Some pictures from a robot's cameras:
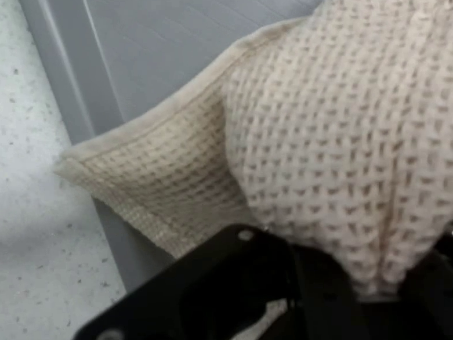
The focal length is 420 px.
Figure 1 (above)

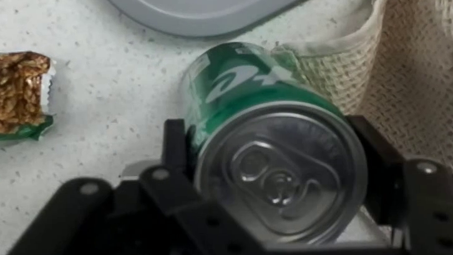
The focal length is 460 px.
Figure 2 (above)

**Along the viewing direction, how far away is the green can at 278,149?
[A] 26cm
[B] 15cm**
B

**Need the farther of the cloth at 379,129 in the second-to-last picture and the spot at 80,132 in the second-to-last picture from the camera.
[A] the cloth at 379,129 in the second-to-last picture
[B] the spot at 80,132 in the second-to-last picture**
B

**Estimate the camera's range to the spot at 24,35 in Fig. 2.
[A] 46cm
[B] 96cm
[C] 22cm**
C

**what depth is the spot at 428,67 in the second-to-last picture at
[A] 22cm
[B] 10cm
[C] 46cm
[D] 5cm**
B

